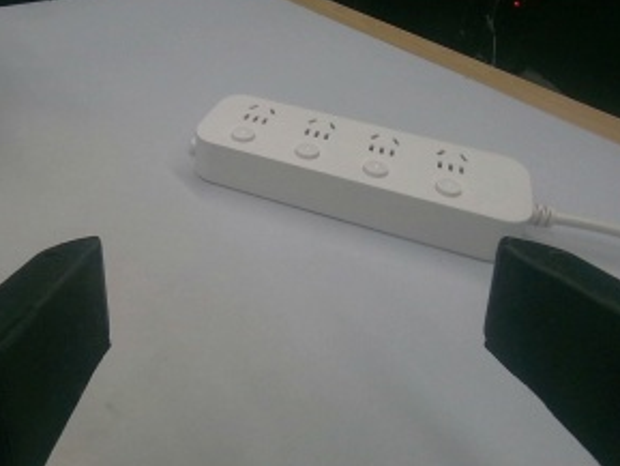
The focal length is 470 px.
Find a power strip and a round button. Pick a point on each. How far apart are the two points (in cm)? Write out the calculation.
Power strip: at (438, 192), depth ≈ 26.0 cm
Round button: at (376, 170), depth ≈ 27.0 cm
Gap across the image ≈ 3.5 cm
Depth gap = 27.0 - 26.0 = 1.0 cm
Straight-line distance = √(gap across the image² + depth gap²) = √(3.5² + 1.0²) = 3.6 cm
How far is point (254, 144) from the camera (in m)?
0.285
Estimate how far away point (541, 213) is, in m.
0.268
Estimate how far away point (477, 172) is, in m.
0.276
